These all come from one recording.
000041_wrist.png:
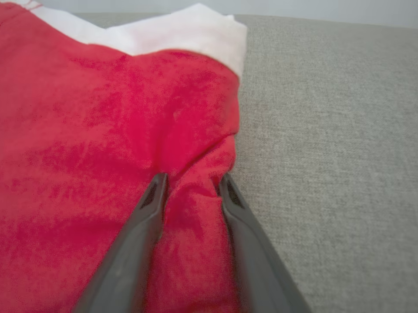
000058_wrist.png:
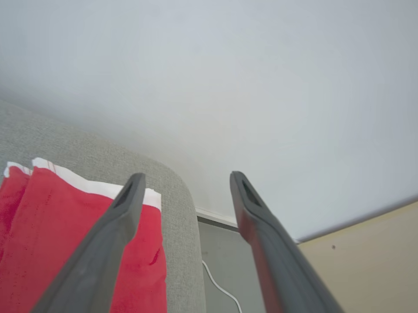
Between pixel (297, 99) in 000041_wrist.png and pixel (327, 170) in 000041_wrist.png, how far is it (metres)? It comes to 0.053 m.
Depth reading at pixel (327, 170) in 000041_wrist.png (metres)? Close to 0.108 m.
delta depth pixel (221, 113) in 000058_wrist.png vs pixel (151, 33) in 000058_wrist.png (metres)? I'd say 0.099 m.
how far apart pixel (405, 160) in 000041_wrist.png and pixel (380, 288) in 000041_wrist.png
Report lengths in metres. 0.070 m or so.
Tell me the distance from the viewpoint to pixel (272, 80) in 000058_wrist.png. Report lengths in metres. Pixel (272, 80) in 000058_wrist.png sits about 0.366 m away.
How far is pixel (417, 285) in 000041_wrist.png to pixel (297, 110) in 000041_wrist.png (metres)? Somewhere around 0.099 m.
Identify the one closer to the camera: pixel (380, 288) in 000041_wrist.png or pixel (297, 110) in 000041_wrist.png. Should be pixel (380, 288) in 000041_wrist.png.
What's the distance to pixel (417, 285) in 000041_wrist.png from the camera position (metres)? Maybe 0.080 m.
